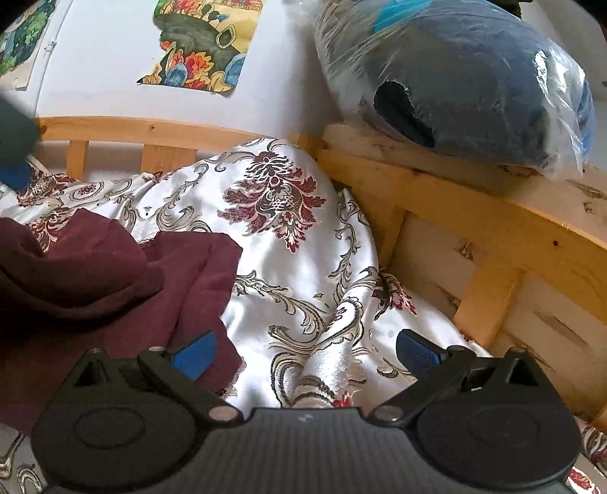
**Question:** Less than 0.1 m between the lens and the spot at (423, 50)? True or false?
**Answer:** False

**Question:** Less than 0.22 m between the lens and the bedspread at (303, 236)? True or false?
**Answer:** False

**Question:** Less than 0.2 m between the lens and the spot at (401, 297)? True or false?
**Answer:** False

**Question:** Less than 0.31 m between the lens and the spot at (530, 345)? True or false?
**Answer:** True

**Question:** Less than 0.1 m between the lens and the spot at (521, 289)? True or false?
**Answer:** False

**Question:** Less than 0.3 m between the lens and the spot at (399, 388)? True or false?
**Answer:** True

